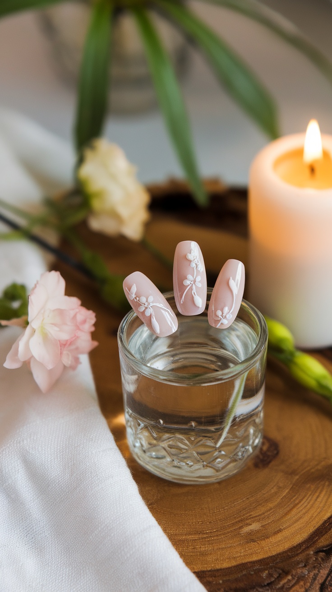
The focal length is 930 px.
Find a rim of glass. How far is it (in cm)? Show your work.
Position in the image: (199, 377)
Opposite edges: (126, 358), (263, 349)
Span in the image = √((263 − 126)² + (358 − 349)²) = 137 px
Real span ≈ 4.9 cm
Distance from the camera = focal length × real span / span in the image = 930 × 4.9 / 137 = 33.3 cm
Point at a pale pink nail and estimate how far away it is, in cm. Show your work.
Position in the image: (189, 279)
Opposite edges: (187, 240), (191, 315)
Span in the image = √((191 − 187)² + (315 − 240)²) = 75 px
Real span ≈ 2.7 cm
Distance from the camera = focal length × real span / span in the image = 930 × 2.7 / 75 = 33.5 cm
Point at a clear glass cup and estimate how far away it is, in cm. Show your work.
Position in the image: (194, 395)
Opposite edges: (183, 482), (208, 290)
Span in the image = √((208 − 183)² + (482 − 290)²) = 194 px
Real span ≈ 7.2 cm
Distance from the camera = focal length × real span / span in the image = 930 × 7.2 / 194 = 34.5 cm
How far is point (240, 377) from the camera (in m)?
0.33
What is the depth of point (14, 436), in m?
0.35
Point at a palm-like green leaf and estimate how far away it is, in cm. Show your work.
Position in the image: (170, 101)
Opposite edges: (138, 7), (203, 204)
Span in the image = √((203 − 138)² + (204 − 7)²) = 207 px
Real span ≈ 11.5 cm
Distance from the camera = focal length × real span / span in the image = 930 × 11.5 / 207 = 51.7 cm
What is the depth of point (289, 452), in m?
0.37
